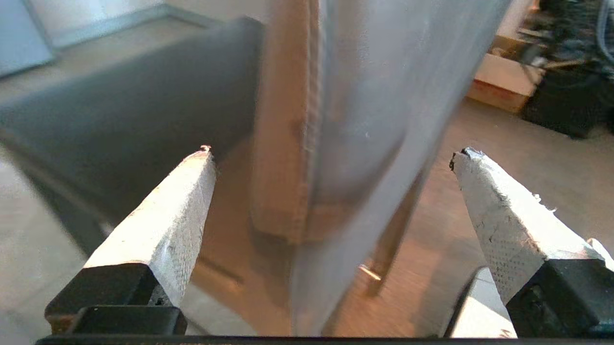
- which is deeper the spot at pixel (176, 16) or the spot at pixel (73, 168)
= spot at pixel (176, 16)
- As seen in the photo, which lies farther from the camera: the spot at pixel (537, 125) or the spot at pixel (375, 306)?
= spot at pixel (537, 125)
- Give me the range from the camera to the spot at pixel (475, 115). [feet] Leave out the unit.
= 4.9
